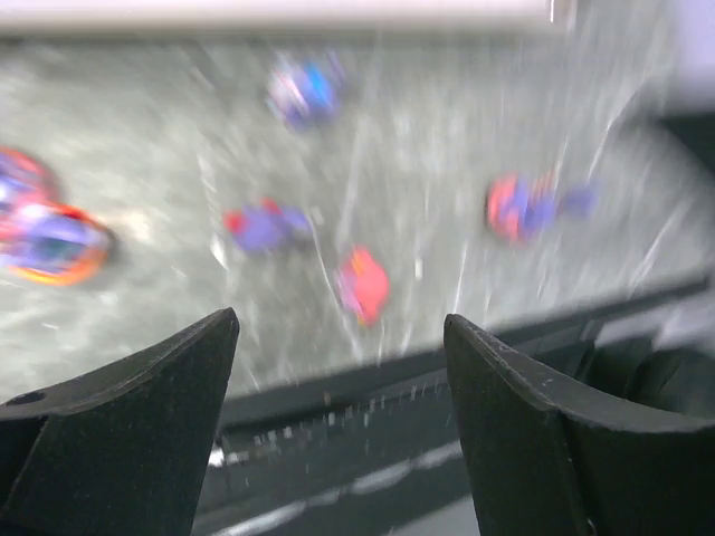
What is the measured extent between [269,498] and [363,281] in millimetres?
193

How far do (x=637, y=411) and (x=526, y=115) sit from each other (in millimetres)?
459

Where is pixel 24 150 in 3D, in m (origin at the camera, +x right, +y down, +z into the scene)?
(-0.234, -0.085, 0.305)

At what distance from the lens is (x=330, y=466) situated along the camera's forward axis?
0.37m

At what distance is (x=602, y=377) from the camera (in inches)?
17.25

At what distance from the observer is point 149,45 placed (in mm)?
337

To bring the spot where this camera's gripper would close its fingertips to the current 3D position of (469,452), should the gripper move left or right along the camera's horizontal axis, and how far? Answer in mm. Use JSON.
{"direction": "right", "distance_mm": 36}

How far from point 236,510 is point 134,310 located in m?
0.18

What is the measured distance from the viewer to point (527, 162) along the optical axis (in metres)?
0.46

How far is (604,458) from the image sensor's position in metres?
0.05

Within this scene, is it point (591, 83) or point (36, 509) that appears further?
point (591, 83)

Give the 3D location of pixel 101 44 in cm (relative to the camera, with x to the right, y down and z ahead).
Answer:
(-19.2, -17.1, 32.5)

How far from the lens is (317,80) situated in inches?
12.71

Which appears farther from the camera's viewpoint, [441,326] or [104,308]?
[441,326]

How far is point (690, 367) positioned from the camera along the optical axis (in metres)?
0.36

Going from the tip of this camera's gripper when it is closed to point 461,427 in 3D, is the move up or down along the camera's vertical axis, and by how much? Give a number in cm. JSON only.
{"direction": "down", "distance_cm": 2.7}

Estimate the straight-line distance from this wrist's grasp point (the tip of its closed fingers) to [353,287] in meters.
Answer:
0.19

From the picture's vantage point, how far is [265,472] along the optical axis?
0.35 metres

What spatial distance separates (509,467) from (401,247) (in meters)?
0.33

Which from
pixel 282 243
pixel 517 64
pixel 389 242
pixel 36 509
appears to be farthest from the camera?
pixel 517 64

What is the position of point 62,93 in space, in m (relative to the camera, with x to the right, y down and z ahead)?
(-0.214, -0.129, 0.315)

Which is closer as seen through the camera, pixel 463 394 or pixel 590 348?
pixel 463 394

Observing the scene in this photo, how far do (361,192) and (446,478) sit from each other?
0.916 ft

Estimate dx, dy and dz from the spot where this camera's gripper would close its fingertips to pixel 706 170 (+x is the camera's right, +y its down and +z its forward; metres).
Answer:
(0.162, -0.063, 0.044)

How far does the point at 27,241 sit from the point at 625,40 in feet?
2.10

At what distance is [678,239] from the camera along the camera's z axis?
1.786ft

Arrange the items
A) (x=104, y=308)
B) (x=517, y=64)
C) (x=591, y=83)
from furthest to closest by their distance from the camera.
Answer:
(x=591, y=83)
(x=517, y=64)
(x=104, y=308)
